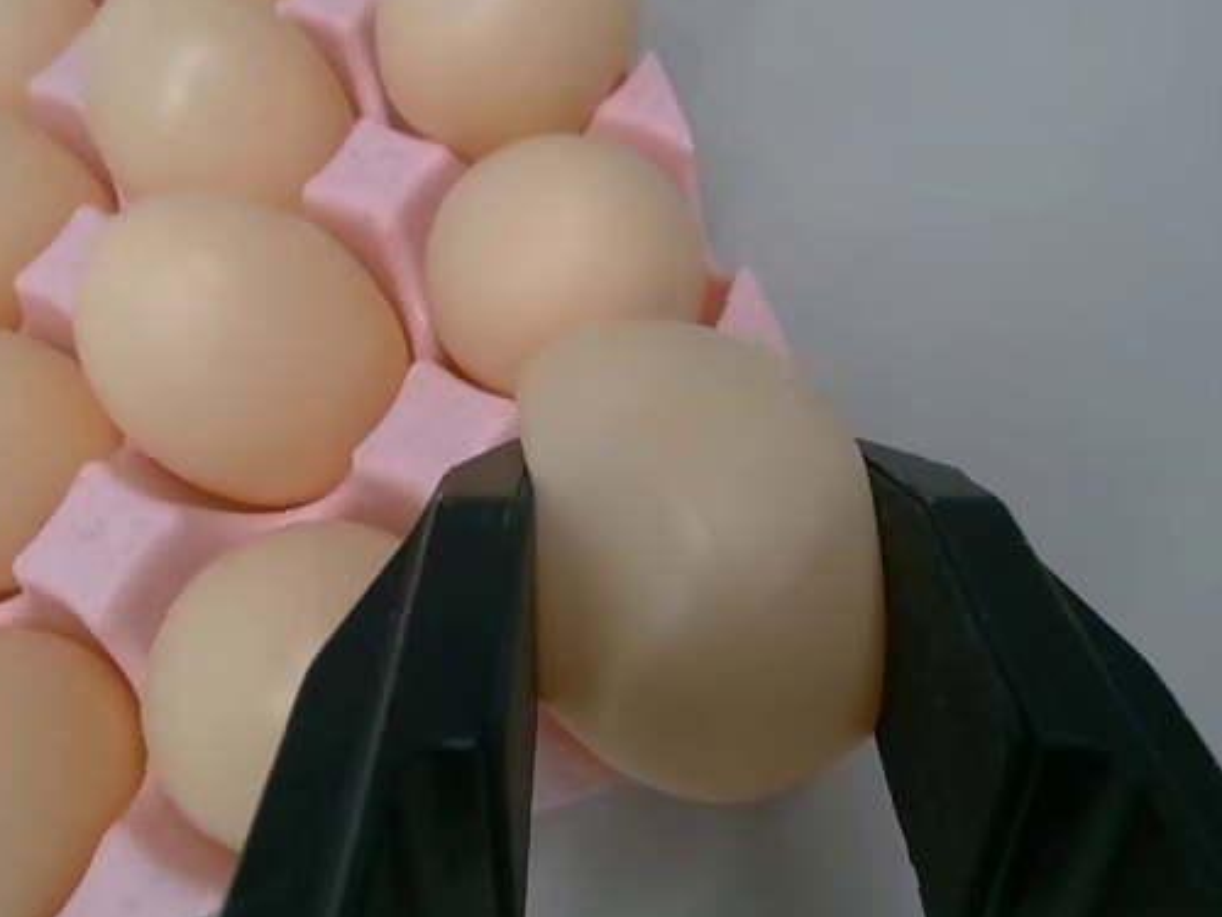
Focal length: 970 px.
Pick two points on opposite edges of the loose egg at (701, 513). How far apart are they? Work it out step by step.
True span ≈ 4.8 cm
Edges: (688, 323), (723, 801)
Span in the image = √((723 - 688)² + (801 - 323)²) = 479 px
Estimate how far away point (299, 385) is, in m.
0.119
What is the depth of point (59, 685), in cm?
11.1
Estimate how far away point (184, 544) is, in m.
0.117
